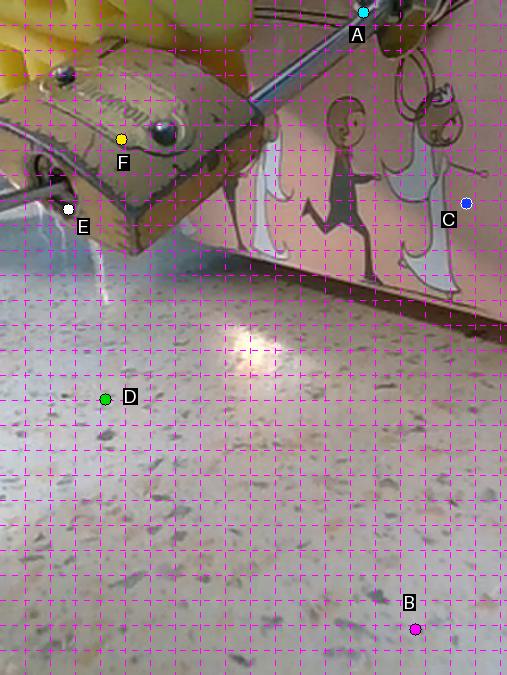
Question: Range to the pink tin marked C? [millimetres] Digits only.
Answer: 140

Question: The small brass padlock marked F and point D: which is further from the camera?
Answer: point D

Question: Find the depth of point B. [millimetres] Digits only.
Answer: 82

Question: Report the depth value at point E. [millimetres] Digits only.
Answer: 104

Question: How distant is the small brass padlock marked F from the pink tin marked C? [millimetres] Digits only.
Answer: 68

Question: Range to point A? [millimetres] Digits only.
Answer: 131

